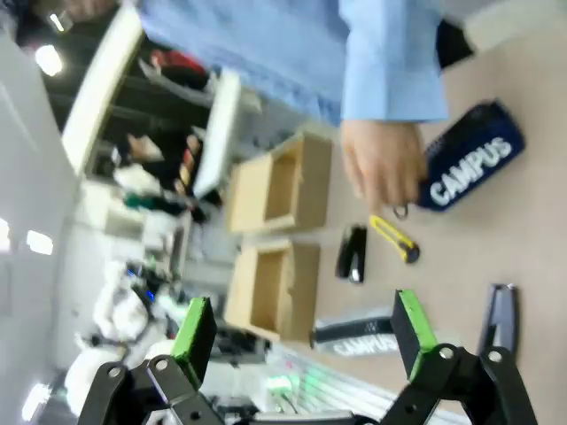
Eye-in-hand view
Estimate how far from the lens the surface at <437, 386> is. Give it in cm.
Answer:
7.8 centimetres.
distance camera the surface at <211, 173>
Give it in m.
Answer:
2.021 metres.
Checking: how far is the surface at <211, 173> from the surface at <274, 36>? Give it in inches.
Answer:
59.1 inches.
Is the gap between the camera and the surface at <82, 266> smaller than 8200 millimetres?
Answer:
Yes.
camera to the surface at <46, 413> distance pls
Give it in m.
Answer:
2.865 metres.
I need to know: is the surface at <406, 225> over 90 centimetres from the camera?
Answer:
No.
